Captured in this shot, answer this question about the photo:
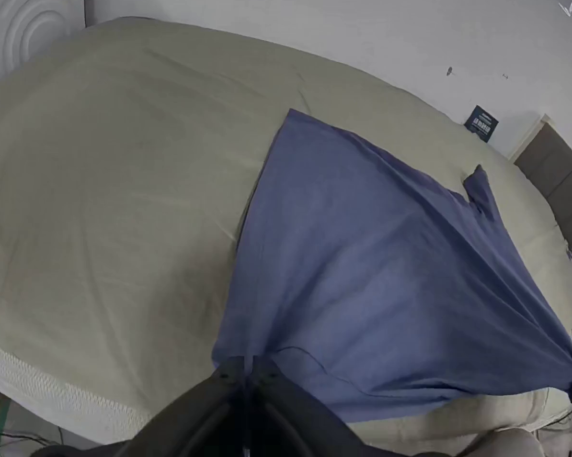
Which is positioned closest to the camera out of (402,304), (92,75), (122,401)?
(122,401)

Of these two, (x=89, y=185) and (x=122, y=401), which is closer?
(x=122, y=401)

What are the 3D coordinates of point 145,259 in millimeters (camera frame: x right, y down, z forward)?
(-140, 30, 246)

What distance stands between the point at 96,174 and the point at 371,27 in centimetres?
111.1

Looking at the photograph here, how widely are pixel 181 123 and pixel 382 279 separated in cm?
36.9

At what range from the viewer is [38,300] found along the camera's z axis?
0.180 meters

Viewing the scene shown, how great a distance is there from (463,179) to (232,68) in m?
0.650

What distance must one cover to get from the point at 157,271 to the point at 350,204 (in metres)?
0.262

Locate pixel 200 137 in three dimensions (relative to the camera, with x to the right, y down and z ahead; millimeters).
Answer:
(-126, -139, 379)

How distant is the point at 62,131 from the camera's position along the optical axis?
0.310 m

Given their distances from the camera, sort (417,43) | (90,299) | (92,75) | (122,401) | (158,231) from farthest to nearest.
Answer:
(417,43) → (92,75) → (158,231) → (90,299) → (122,401)

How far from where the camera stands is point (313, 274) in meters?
0.289

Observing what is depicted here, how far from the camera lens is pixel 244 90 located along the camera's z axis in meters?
0.516

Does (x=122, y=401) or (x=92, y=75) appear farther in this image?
(x=92, y=75)

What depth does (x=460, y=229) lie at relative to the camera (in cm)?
42.7

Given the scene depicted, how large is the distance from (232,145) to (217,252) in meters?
0.187

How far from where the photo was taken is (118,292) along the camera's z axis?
21.7 cm

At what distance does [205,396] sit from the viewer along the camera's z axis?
0.072m

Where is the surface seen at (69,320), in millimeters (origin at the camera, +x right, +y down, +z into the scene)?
(-196, 82, 184)

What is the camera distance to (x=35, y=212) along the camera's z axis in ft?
0.742

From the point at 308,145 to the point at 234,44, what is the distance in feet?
1.932

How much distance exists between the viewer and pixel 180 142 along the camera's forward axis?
361 mm

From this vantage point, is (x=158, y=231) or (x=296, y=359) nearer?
(x=296, y=359)
